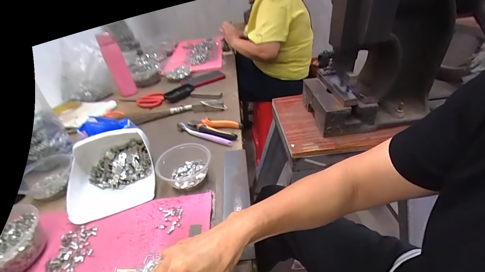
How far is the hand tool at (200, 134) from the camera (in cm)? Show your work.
Opposite edges: (177, 125), (231, 143)
True size across the view ≈ 15.0 cm
Size in pixels = √((231 - 177)² + (143 - 125)²) = 57 px
Focal length ≈ 230 px
Distance = focal length × true size / size in pixels = 230 × 15.0 / 57 = 60.5 cm
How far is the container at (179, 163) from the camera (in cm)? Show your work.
Opposite edges: (154, 166), (208, 166)
True size across the view ≈ 11.0 cm
Size in pixels = 208 - 154 = 54 px
Distance = focal length × true size / size in pixels = 230 × 11.0 / 54 = 46.9 cm
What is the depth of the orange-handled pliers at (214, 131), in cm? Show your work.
Opposite edges: (187, 123), (237, 137)
True size across the view ≈ 13.9 cm
Size in pixels = √((237 - 187)² + (137 - 123)²) = 52 px
Distance = focal length × true size / size in pixels = 230 × 13.9 / 52 = 61.5 cm
